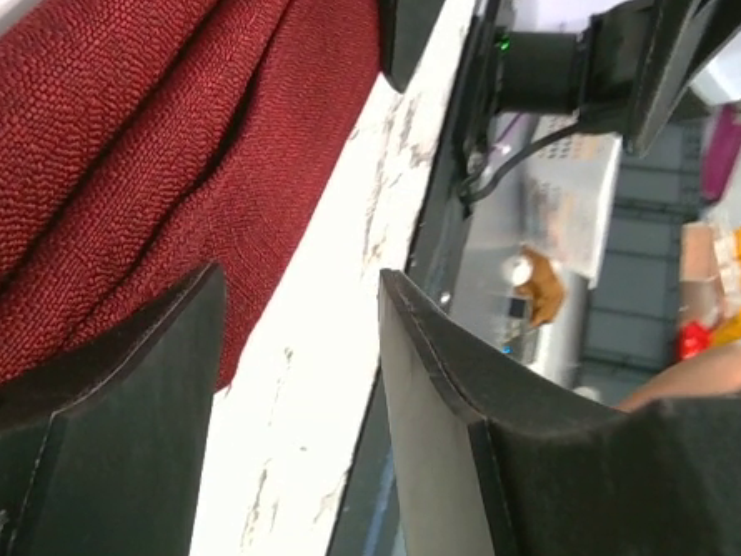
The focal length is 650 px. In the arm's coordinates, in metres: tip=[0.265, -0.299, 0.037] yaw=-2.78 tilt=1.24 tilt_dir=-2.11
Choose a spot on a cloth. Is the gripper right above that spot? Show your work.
Cloth: at (152, 130)
Going straight down, the gripper lands at: (221, 272)
Offset right in the image ≈ -0.025 m
Offset up in the image ≈ 0.037 m
Image right, in the arm's axes = (cos(yaw), sin(yaw)) = (cos(-2.78), sin(-2.78)) = (-0.935, -0.354)
Image up, in the arm's axes = (-sin(yaw), cos(yaw)) = (0.354, -0.935)
Move = offset right · image right + offset up · image up = -0.025 · (-0.935, -0.354) + 0.037 · (0.354, -0.935) = (0.036, -0.026) m
New position = tip + move = (0.265, -0.299) + (0.036, -0.026) = (0.301, -0.325) m
Distance to move = √(0.036² + (-0.026)²) = 0.044 m
Lined up (within 0.02 m)? 0.044 ≥ 0.02, so no
